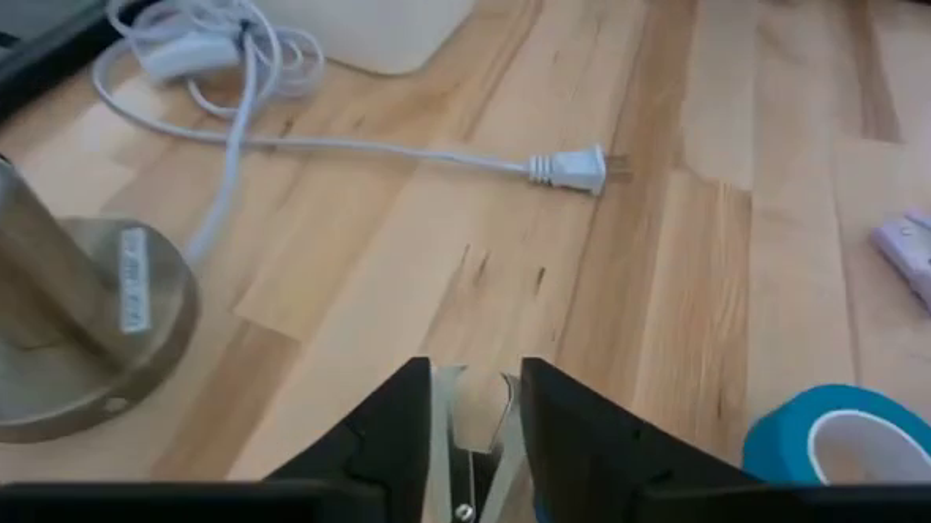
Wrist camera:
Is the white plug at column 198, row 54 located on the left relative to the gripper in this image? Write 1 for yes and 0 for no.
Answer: 1
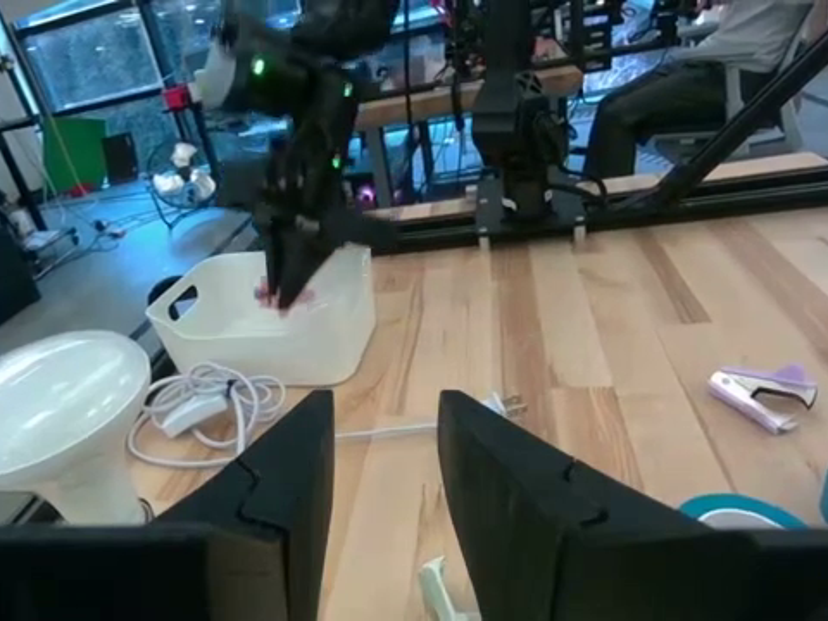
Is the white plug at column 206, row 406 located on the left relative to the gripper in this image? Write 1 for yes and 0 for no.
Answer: 1
